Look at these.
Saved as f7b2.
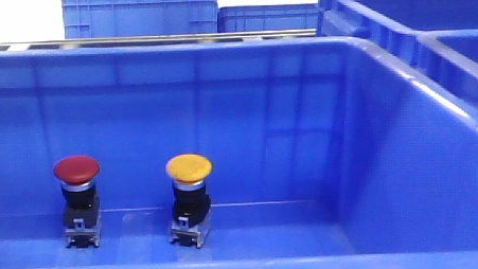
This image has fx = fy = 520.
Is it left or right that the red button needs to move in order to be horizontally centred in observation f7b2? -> right
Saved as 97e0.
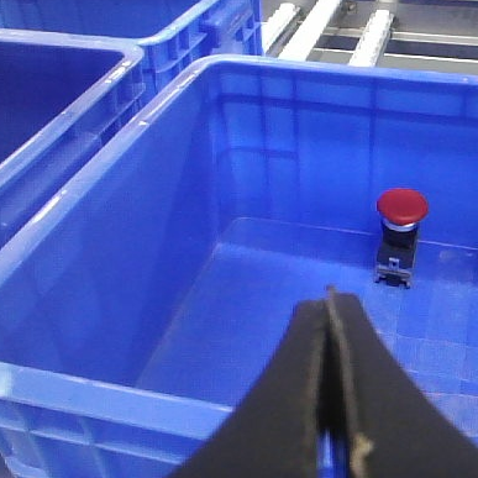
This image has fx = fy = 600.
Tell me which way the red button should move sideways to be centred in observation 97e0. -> left
